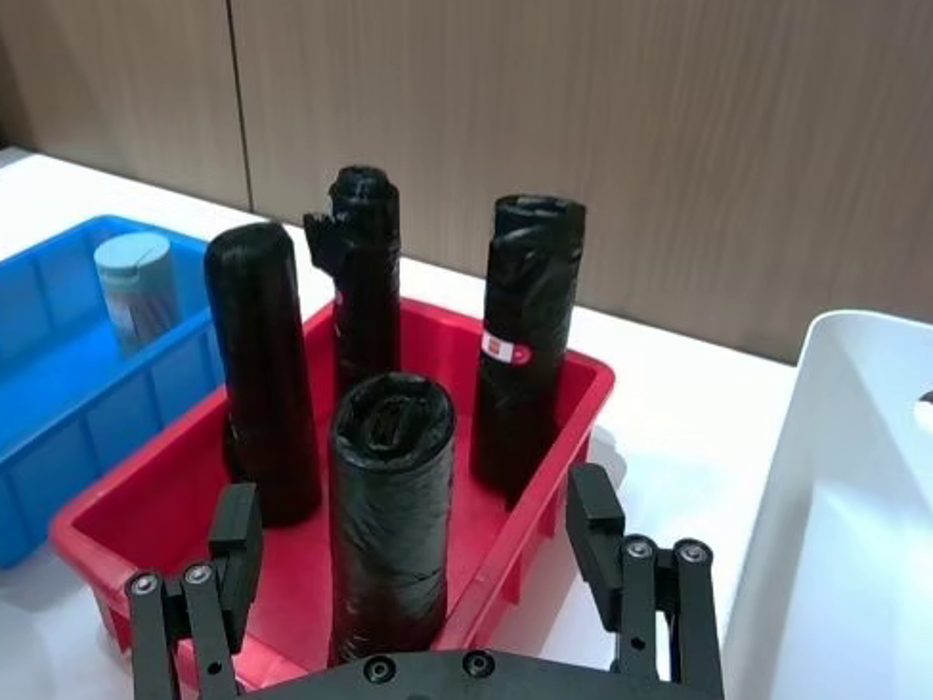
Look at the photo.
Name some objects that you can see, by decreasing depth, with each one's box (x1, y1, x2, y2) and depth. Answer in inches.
- jar with blue lid: [94, 231, 180, 356], 19.0 in
- black plastic-wrapped roll: [304, 166, 400, 398], 16.0 in
- black plastic-wrapped roll: [205, 224, 321, 526], 14.5 in
- black plastic-wrapped roll: [470, 195, 585, 507], 14.0 in
- red plastic bin: [52, 300, 614, 689], 14.0 in
- black plastic-wrapped roll: [329, 373, 455, 664], 9.2 in

